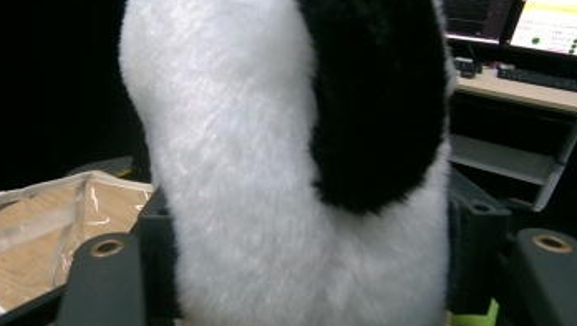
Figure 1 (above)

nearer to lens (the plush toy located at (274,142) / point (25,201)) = The plush toy located at (274,142).
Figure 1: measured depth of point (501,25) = 156.7cm.
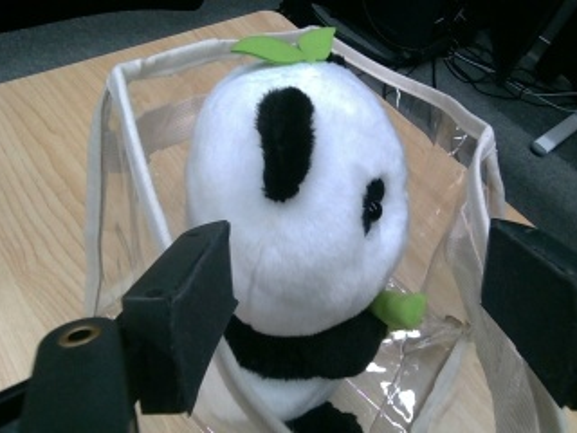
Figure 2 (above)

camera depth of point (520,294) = 8.0cm.
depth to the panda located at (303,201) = 14.2cm.
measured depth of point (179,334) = 6.7cm.
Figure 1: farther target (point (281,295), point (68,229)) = Point (68,229).
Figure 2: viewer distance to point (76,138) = 39.3cm.
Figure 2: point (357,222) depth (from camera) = 15.6cm.
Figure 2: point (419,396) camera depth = 29.5cm.
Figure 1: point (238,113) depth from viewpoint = 5.7cm.
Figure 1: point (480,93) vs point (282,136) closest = Point (282,136).
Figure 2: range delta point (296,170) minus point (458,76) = -153.3cm.
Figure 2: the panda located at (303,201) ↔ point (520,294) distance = 7.9cm.
